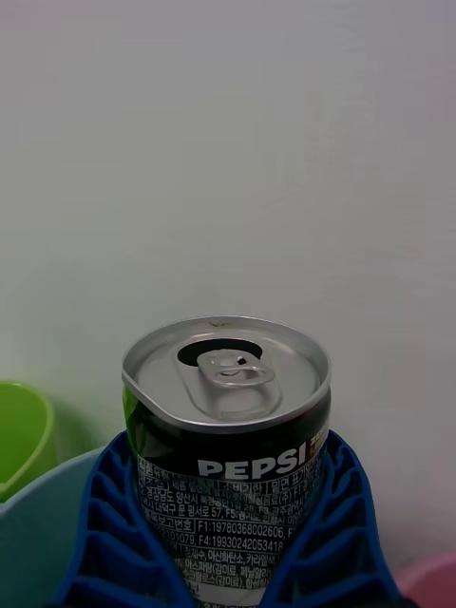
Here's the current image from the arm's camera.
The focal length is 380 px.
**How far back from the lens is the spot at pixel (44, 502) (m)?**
0.207 m, roughly.

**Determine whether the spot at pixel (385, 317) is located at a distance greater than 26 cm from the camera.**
no

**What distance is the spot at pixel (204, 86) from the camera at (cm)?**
Estimated at 18.3 cm.

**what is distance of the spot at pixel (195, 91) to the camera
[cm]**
Roughly 18.6 cm.

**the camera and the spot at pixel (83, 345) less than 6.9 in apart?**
no

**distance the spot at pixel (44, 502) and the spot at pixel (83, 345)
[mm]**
Just about 111 mm.

